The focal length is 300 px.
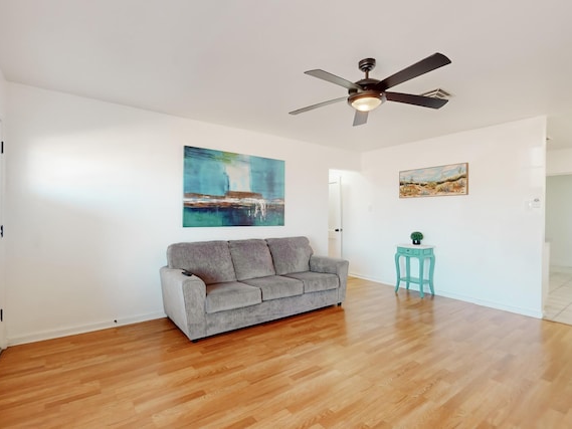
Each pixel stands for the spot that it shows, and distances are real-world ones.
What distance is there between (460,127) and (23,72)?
4.96 metres

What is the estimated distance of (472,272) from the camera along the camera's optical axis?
4.39m

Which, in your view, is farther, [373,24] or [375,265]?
[375,265]

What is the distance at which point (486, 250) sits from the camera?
426 cm

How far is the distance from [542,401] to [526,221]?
8.36ft

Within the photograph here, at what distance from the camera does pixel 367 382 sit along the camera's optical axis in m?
2.26

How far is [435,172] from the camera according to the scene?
4780 millimetres

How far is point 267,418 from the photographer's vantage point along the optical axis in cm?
183

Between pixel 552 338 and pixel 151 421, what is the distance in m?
3.76

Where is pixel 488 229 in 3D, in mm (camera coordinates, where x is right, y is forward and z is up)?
(2803, 4243, -209)

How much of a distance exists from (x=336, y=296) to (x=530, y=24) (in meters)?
3.24

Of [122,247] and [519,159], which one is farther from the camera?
[519,159]

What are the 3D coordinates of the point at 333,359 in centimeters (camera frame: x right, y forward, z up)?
(41, 261, -125)

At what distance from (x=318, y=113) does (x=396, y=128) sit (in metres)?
1.32

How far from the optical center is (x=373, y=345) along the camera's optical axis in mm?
2902

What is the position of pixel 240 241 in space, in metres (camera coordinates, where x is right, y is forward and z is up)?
(-0.61, 4.01, -0.36)

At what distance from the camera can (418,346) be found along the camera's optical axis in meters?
2.89

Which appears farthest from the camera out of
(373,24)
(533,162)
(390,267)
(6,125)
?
(390,267)

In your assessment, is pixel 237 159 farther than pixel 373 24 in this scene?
Yes

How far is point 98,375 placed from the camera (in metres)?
2.28

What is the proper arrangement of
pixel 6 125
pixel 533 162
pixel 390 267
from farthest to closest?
1. pixel 390 267
2. pixel 533 162
3. pixel 6 125

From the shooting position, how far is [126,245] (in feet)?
11.0

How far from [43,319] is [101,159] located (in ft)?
5.56
